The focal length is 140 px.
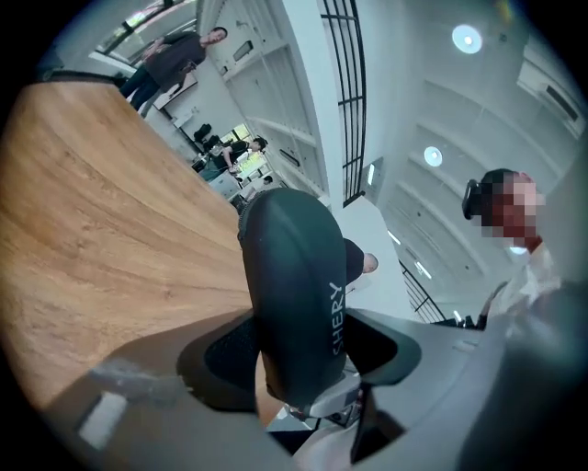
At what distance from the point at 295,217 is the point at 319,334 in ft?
0.256

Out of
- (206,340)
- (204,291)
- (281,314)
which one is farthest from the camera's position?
(204,291)

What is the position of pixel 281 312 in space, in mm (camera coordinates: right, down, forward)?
(-10, 46, 81)

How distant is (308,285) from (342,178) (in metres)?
3.440

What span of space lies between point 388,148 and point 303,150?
222.5 centimetres

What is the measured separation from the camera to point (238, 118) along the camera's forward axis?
378.6 cm

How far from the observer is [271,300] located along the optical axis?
8.1cm

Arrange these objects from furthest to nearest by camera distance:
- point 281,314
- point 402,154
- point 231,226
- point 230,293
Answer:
point 402,154 → point 231,226 → point 230,293 → point 281,314

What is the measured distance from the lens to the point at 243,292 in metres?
0.380

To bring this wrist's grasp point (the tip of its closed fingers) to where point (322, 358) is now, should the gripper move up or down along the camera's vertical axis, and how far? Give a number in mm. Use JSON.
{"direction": "down", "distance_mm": 35}

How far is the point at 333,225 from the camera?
0.088 m

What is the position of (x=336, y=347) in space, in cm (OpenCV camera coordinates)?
(2.9, 8.2, 8.8)

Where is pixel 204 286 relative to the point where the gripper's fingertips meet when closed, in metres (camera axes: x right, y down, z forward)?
(-0.213, 0.052, 0.153)

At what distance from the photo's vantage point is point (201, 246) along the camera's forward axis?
1.113 feet

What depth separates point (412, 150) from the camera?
2355 mm

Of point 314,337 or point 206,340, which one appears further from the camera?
point 314,337

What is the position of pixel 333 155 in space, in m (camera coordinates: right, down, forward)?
(0.689, -1.596, 2.403)

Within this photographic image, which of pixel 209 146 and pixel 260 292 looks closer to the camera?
pixel 260 292

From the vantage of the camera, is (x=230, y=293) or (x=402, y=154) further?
(x=402, y=154)

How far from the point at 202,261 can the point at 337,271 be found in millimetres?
347

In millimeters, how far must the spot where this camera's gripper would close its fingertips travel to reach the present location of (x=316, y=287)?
39

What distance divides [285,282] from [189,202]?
51.4cm

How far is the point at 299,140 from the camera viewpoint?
108.74 inches

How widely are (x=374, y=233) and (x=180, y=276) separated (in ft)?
12.830

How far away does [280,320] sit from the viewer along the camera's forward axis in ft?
0.269

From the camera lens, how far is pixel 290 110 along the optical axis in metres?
2.284

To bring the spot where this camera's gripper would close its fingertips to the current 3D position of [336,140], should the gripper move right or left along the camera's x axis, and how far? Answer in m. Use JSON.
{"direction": "right", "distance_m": 0.685}
